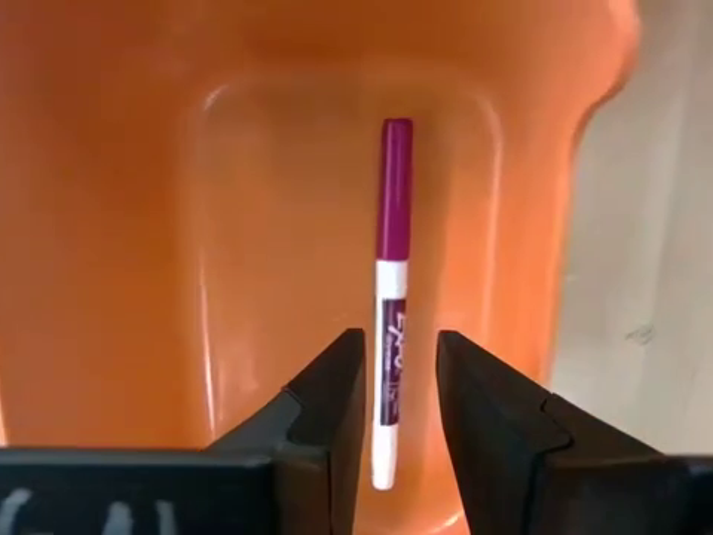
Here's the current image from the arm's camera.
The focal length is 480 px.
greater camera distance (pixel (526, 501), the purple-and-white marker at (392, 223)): The purple-and-white marker at (392, 223)
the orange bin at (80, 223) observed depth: 14.0 cm
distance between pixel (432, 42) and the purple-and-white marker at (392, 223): 5.5 cm
